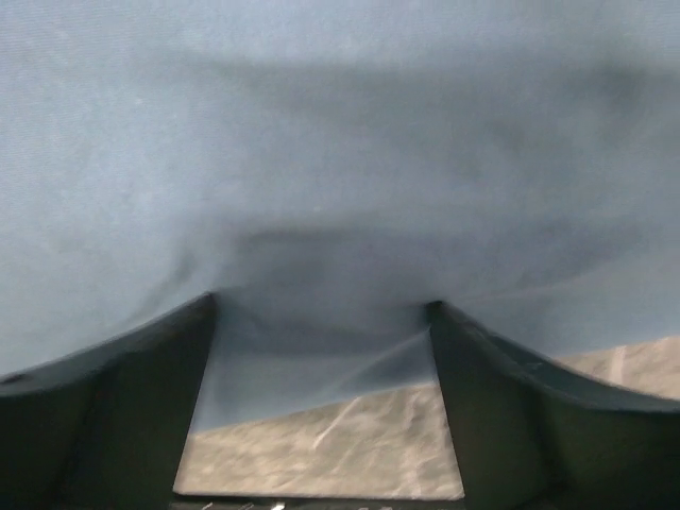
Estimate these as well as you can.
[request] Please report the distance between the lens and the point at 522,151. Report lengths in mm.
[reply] 129
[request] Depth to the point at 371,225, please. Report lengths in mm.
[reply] 139
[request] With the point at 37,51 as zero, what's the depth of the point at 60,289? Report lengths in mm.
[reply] 32
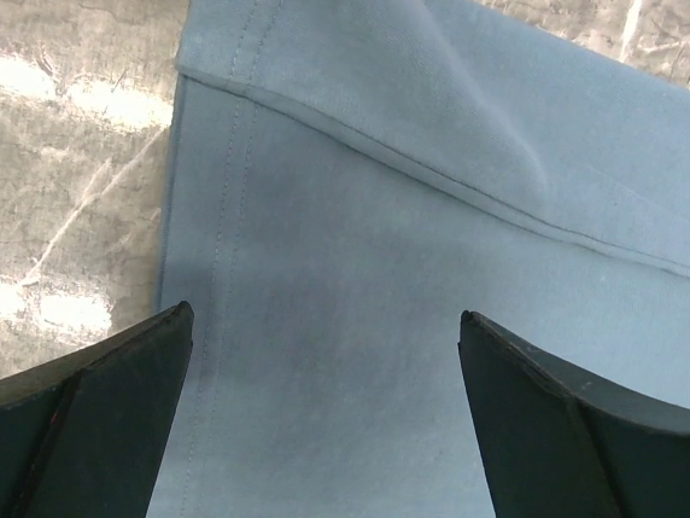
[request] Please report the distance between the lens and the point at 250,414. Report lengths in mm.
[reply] 188
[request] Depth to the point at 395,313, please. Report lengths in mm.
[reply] 197
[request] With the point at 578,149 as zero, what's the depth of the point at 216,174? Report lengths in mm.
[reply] -39
